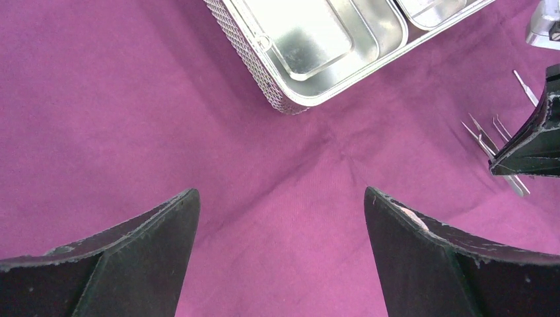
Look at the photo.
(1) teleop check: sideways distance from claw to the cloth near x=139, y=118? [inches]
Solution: 5.5 in left.
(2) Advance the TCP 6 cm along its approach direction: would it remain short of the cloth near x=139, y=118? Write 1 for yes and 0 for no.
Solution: 1
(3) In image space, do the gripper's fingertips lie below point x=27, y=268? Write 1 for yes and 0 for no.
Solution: 0.
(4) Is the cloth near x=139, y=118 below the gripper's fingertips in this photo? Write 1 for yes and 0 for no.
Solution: 0.
